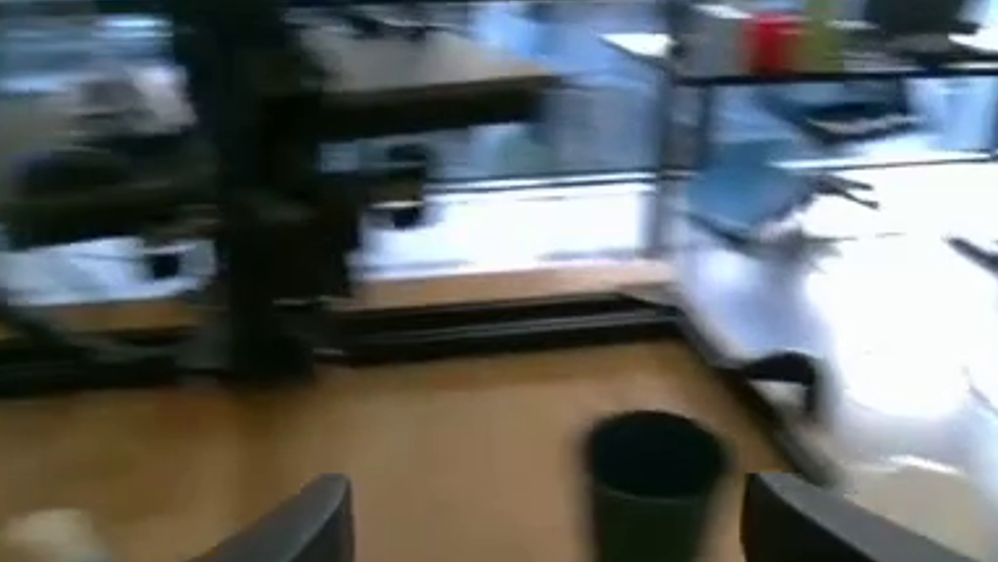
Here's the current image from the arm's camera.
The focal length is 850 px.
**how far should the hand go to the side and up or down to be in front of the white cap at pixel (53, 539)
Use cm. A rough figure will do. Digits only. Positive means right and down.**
-21, +16

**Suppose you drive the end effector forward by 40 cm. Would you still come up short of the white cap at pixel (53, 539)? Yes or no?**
no

